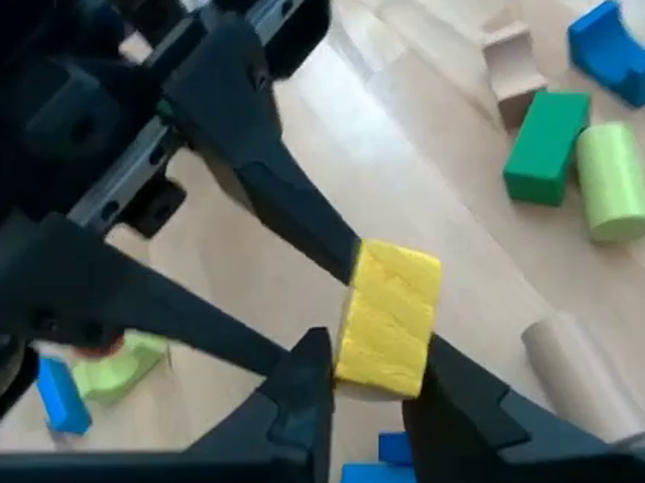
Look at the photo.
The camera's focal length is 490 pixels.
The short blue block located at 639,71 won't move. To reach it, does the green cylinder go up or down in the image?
Up.

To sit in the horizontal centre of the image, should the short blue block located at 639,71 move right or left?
Left.

